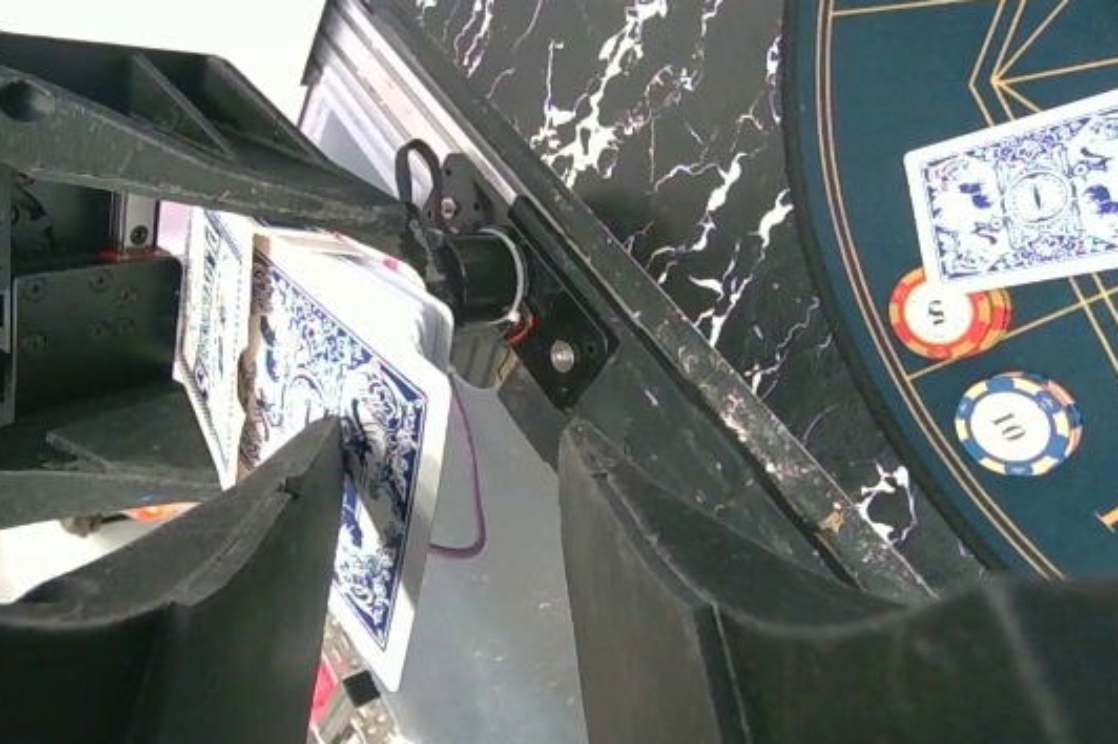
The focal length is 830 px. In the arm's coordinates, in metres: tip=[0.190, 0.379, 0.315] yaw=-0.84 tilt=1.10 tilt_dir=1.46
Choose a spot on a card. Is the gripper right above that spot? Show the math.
Card: at (1024, 198)
Spot straight below the gripper: (448, 437)
Offset right in the picture ≈ -0.005 m, ignoring height (the point only appears right of the landing spot because of the viewpoint)
Offset up in the picture ≈ 0.046 m
Picture right, in the arm's axes = (cos(yaw), sin(yaw)) = (cos(-0.84), sin(-0.84)) = (0.667, -0.745)
Picture up, in the arm's axes = (-sin(yaw), cos(yaw)) = (0.745, 0.667)
Move = offset right · picture right + offset up · picture up = -0.005 · (0.667, -0.745) + 0.046 · (0.745, 0.667) = (0.031, 0.034) m
New position = tip + move = (0.190, 0.379) + (0.031, 0.034) = (0.221, 0.413) m
Distance to move = √(0.031² + 0.034²) = 0.046 m
Lined up (within 0.02 m)? 0.046 ≥ 0.02, so no
